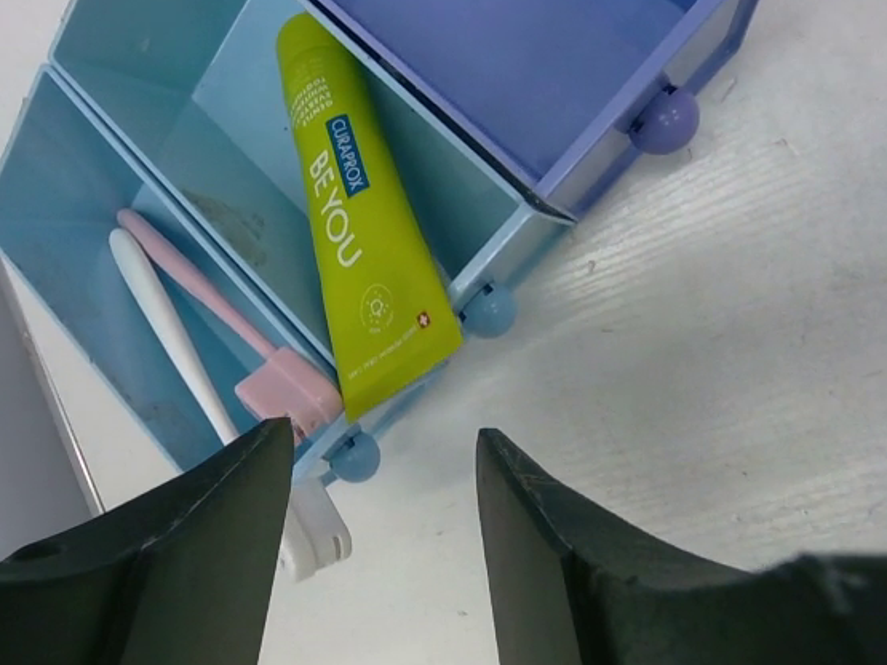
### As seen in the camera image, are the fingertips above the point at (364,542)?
Yep

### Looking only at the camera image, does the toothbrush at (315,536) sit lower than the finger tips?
Yep

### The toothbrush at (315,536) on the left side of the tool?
Yep

